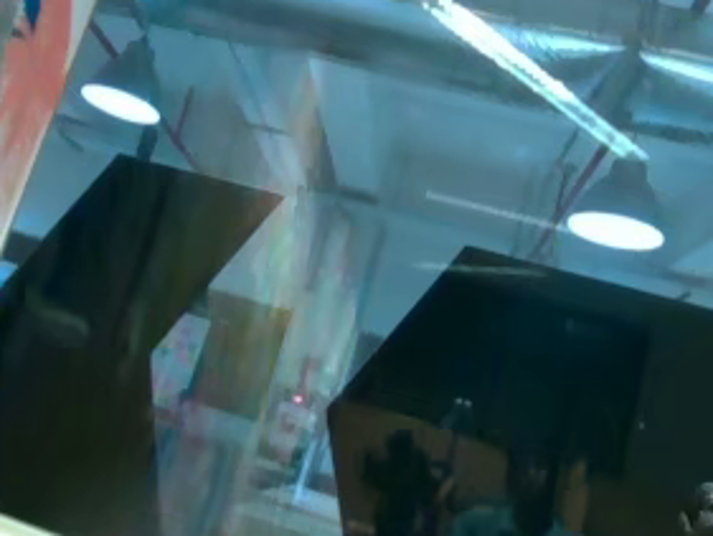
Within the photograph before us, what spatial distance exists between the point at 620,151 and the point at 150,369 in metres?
0.58

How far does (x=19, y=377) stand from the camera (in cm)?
92.1

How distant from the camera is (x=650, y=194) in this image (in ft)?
3.07

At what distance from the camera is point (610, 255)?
36.32 inches

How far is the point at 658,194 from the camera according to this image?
93.6 centimetres

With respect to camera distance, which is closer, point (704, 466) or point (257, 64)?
point (704, 466)

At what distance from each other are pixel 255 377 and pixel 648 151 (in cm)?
50.3

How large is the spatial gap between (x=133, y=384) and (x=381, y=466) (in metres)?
0.29

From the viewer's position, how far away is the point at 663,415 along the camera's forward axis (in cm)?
88.1

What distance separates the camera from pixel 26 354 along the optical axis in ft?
3.04

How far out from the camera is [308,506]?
0.88 metres

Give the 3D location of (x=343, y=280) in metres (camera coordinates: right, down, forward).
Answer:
(-0.017, 0.013, 0.926)

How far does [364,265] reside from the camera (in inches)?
36.57

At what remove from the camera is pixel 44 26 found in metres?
0.91

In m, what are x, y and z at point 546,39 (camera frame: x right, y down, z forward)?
(0.219, -0.268, 0.981)

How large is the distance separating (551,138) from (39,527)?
28.21 inches

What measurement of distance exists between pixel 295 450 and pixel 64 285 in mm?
331

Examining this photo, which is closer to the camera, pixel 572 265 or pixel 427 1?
pixel 572 265

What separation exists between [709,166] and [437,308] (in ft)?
1.11

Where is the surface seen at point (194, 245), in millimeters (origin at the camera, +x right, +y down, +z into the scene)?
(-190, -27, 945)
